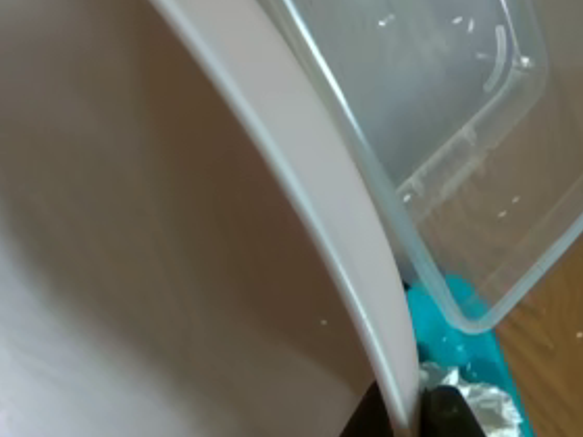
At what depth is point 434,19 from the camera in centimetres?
34.8

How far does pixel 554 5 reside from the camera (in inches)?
13.88

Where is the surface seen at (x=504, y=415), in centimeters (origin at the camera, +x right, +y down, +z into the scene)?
(13.4, 12.4, 41.6)

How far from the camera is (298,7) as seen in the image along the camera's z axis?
0.306 metres

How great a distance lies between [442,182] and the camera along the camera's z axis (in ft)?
1.254

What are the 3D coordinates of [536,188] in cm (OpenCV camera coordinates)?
(16.2, -2.0, 43.0)

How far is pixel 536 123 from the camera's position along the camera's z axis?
40.7 centimetres

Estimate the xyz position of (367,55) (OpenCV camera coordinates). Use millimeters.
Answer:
(38, -81, 332)

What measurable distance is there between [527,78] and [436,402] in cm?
35.5

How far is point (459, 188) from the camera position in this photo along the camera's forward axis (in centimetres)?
39.3

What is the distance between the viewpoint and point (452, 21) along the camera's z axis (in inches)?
13.98

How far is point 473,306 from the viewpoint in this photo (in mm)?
284

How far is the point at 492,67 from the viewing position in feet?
1.245

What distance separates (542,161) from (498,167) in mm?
41

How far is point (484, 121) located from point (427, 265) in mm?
163
